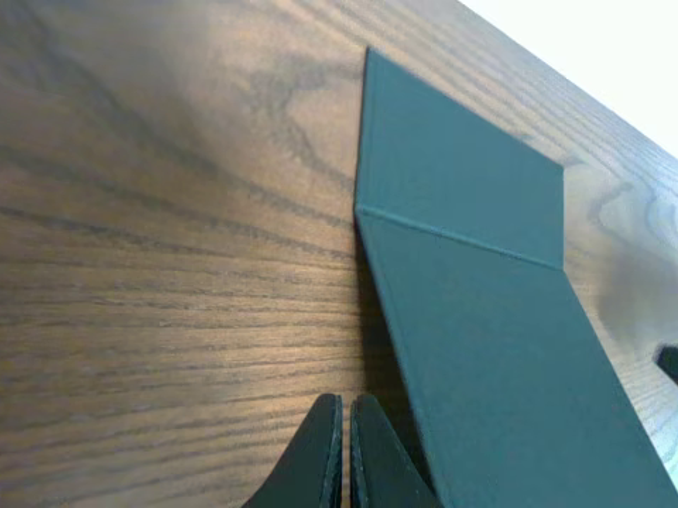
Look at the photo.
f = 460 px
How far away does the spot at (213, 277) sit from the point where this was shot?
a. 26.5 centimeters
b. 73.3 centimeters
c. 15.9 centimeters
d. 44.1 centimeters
c
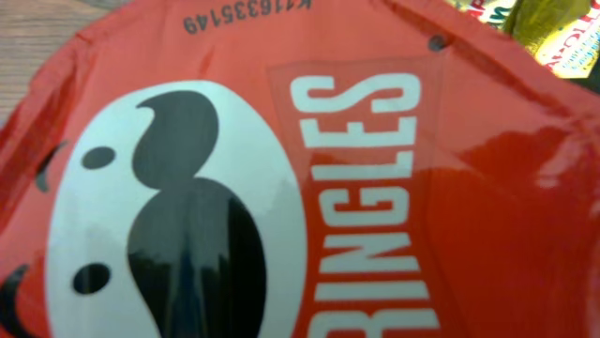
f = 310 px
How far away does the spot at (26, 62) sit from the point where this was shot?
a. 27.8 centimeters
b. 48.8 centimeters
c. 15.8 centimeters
c
